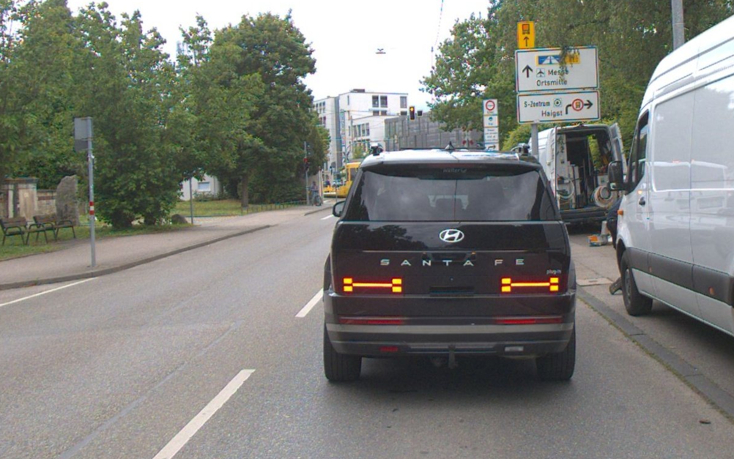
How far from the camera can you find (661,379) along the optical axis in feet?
24.2

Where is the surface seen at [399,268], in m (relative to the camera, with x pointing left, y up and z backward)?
(-0.22, -0.26, -6.76)

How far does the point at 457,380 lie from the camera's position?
24.1ft

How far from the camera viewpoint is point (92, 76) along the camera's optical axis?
34.8 metres

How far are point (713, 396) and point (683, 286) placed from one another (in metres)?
1.72

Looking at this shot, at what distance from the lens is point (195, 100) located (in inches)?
1379

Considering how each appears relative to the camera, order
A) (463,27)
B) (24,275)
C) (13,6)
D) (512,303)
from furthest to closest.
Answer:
(463,27)
(13,6)
(24,275)
(512,303)

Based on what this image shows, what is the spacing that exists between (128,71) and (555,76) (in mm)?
16219

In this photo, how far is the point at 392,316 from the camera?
670cm

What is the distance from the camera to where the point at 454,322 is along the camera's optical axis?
22.0 feet

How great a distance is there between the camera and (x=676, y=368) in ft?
25.5

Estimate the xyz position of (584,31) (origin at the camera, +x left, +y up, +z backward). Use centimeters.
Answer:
(-577, 501, -2573)

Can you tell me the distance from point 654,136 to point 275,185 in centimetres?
6519

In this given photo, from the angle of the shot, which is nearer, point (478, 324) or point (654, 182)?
point (478, 324)

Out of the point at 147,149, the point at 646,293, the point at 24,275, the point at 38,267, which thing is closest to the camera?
the point at 646,293

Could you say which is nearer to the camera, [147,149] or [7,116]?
[7,116]

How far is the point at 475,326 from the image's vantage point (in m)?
6.68

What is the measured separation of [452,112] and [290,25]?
39.0 feet

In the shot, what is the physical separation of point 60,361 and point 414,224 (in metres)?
4.06

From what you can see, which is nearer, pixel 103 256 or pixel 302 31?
pixel 103 256

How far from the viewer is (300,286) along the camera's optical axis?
14.4 metres

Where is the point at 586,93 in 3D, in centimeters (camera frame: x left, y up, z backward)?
(-532, 314, -2348)

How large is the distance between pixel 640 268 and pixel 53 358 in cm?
581
